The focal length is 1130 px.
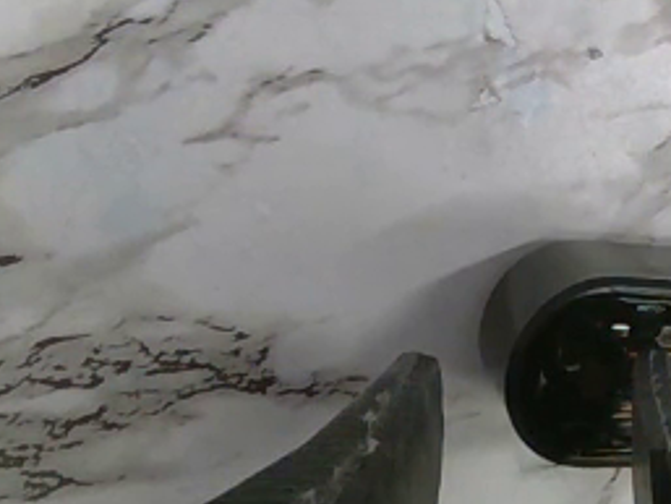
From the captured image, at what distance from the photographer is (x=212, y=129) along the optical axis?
15.4 cm

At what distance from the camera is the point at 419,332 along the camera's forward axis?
0.555 feet

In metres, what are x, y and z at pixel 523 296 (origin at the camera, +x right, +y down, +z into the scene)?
(0.027, 0.006, 0.161)

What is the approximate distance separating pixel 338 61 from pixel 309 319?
3.7 cm

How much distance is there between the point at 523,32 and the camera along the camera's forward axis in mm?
158

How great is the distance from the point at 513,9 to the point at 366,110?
25 millimetres

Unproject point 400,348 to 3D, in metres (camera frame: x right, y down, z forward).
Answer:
(0.010, 0.014, 0.169)

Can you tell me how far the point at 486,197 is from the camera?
0.165 metres

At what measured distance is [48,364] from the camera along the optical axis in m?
0.159

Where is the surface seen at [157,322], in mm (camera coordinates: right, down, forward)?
(-23, 9, 161)

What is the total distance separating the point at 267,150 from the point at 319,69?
13mm

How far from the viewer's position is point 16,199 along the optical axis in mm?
152

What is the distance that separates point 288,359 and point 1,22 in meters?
0.057

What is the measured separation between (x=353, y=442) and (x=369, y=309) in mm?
57

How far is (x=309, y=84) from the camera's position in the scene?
0.155 meters

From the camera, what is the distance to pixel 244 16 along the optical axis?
150 millimetres

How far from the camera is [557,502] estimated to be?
0.602ft
